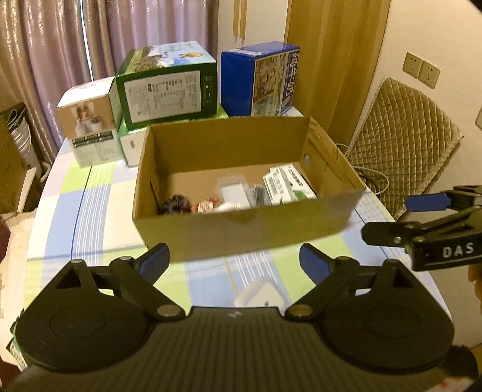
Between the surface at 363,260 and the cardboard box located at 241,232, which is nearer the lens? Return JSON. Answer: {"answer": "cardboard box located at 241,232"}
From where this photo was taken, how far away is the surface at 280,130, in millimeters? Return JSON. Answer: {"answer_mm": 448}
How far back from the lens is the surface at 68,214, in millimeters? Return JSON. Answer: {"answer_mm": 380}
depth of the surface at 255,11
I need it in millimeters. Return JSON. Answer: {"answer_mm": 687}
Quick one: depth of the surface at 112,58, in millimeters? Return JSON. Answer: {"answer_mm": 1026}
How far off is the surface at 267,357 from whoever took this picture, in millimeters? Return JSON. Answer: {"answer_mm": 43}
